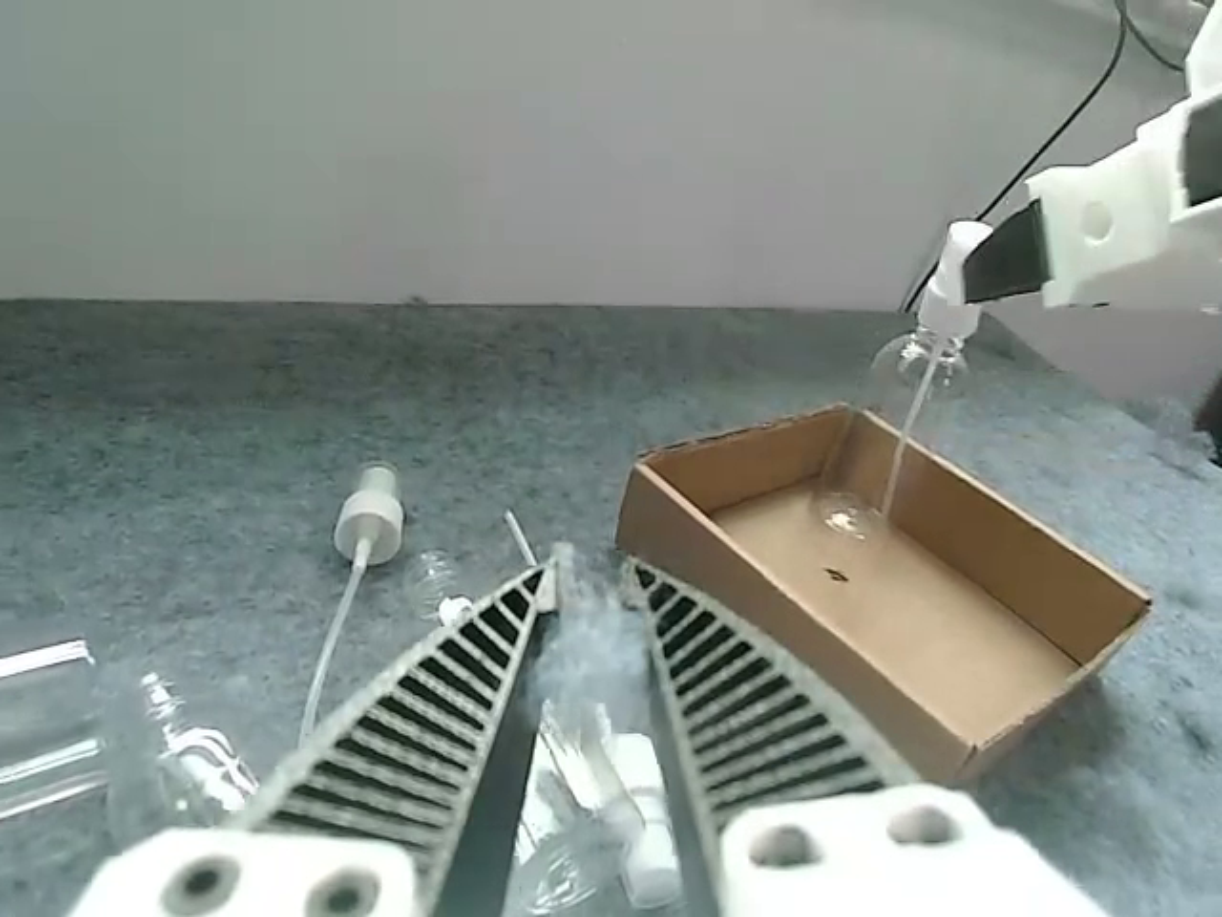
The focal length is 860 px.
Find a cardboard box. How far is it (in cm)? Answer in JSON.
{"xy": [961, 621], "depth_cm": 37.0}
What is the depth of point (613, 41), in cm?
46.3
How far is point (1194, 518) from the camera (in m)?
0.52
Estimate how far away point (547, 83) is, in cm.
46.0
